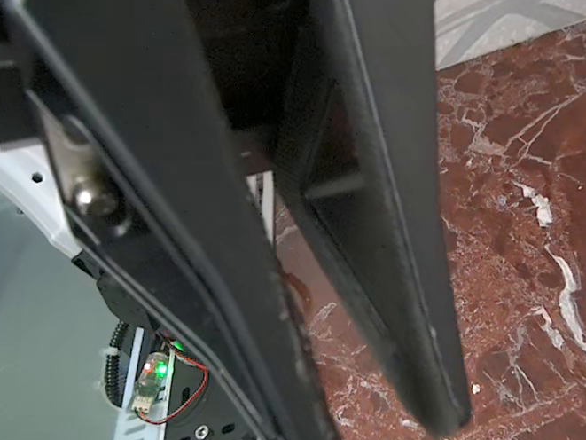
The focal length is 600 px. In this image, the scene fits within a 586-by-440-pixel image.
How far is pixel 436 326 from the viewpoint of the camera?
9.6 cm

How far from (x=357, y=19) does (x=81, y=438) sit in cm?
48.6

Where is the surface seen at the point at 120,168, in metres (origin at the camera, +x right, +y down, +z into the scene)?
(-0.023, -0.007, 0.092)

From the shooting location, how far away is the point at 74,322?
60.5 cm

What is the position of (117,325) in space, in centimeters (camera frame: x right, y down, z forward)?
(-14.3, 8.7, 56.3)

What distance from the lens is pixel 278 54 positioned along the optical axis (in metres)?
0.127

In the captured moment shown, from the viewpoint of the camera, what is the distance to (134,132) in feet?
0.291

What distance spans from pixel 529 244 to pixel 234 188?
0.406 meters

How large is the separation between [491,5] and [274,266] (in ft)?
2.177

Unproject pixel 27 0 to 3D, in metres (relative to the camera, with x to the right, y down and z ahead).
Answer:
(-0.033, -0.026, 0.089)

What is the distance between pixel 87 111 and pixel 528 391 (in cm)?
36.0

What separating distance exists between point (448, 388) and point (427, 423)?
0.011m

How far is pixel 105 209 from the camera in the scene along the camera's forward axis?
4.91 inches

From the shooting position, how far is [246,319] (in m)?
0.088

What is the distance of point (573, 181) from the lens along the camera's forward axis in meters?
0.464

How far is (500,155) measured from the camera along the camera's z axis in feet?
1.695

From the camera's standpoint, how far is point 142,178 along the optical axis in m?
0.088

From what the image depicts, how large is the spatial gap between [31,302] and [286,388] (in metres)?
0.613
